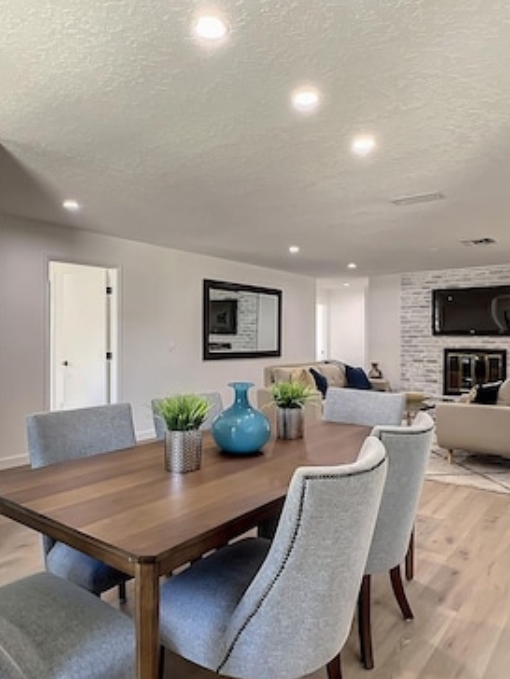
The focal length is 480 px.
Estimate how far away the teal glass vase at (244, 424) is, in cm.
193.6
